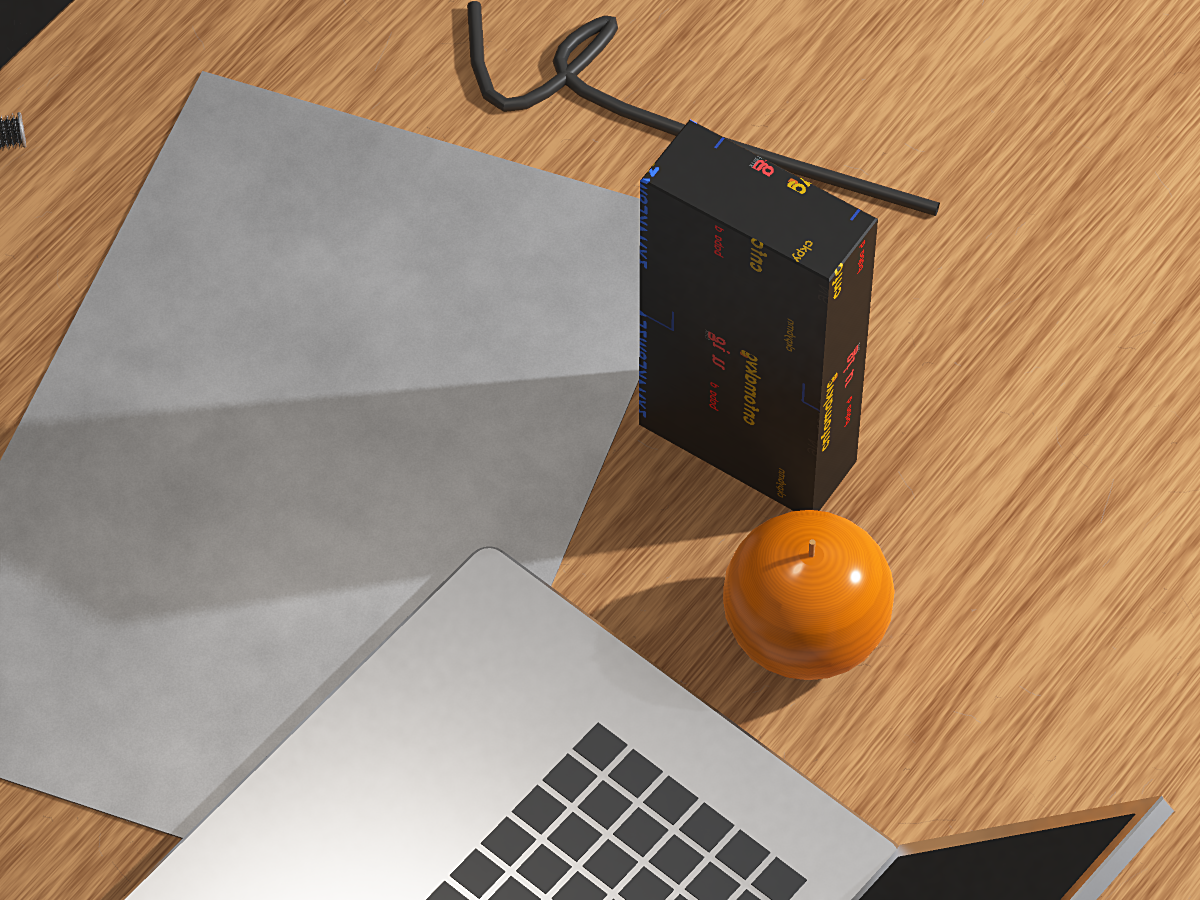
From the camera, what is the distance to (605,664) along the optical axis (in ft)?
5.640

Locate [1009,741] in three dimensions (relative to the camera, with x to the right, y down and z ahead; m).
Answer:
(0.170, 0.121, 1.714)

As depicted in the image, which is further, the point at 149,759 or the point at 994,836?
the point at 149,759

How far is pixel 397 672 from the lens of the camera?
171.8 cm

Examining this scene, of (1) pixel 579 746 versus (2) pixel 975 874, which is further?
(1) pixel 579 746

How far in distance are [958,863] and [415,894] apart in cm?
22.4

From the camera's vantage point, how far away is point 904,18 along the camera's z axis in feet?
6.286

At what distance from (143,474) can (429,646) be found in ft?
0.514

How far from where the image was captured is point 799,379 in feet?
5.535

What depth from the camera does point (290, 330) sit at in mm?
1823

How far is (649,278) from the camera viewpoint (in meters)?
1.697

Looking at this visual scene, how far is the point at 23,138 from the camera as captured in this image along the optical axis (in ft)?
6.100

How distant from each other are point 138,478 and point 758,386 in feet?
0.909

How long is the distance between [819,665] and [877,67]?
33.8cm

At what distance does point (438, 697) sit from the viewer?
171.1cm

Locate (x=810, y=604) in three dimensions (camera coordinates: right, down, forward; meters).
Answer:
(0.086, 0.063, 1.680)

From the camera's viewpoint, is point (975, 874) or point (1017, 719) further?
point (1017, 719)

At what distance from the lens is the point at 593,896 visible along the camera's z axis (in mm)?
1661

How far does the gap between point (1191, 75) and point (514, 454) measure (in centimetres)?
37.1

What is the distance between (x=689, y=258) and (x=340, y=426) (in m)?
0.209

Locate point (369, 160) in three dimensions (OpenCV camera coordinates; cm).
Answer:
(-10.4, -13.1, 187.3)
